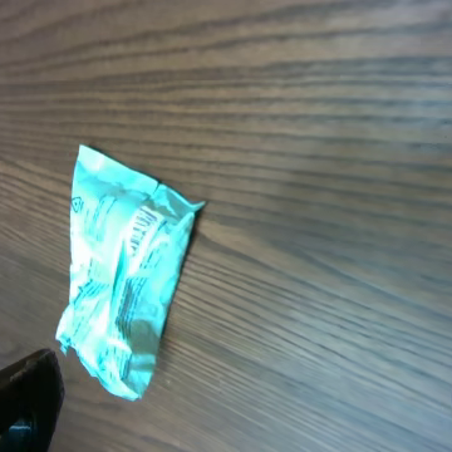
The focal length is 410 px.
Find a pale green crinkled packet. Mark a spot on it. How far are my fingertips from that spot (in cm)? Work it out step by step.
Where the fingertips would meet: at (255, 373), depth ≈ 9.5 cm
Pale green crinkled packet: at (132, 215), depth ≈ 21.1 cm
Forward = object depth - fingertip depth = 21.1 - 9.5 = 11.6 cm
Right of the fingertips ≈ -6.4 cm
Down from the fingertips ≈ -3.9 cm
Straight-line distance = √(forward² + right² + down²) = √(11.6² + (-6.4)² + (-3.9)²) = 13.8 cm
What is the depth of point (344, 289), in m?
0.184
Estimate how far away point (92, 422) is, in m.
0.317
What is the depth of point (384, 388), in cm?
18.9
